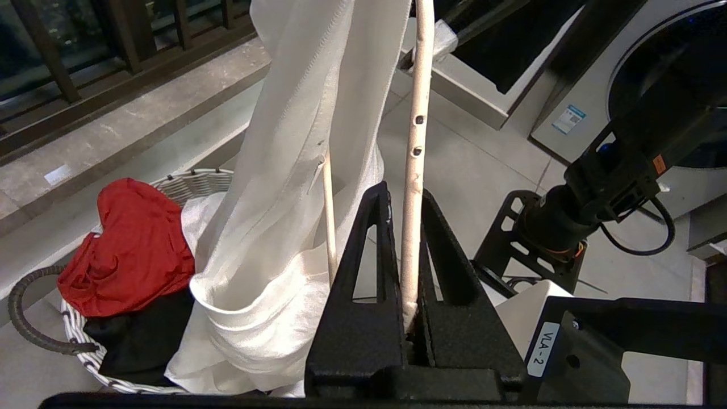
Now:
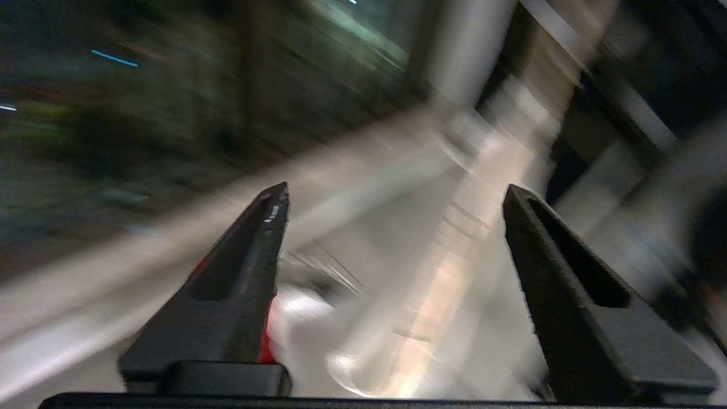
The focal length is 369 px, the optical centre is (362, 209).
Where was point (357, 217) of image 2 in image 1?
hidden
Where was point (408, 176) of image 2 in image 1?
hidden
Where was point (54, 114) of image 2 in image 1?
out of view
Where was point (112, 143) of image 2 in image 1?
out of view
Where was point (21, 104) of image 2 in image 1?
out of view
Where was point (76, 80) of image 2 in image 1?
out of view
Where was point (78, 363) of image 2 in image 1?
out of view
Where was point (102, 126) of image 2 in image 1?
out of view
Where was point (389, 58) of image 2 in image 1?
out of view
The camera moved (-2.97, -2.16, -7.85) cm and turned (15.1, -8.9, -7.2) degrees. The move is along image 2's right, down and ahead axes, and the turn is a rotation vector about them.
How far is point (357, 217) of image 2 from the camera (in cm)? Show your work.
In image 1: hidden, so can't triangulate
Depth by eye ~ 135.6 cm
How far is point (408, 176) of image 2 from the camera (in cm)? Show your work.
In image 1: hidden, so can't triangulate
Depth by eye ~ 146.9 cm
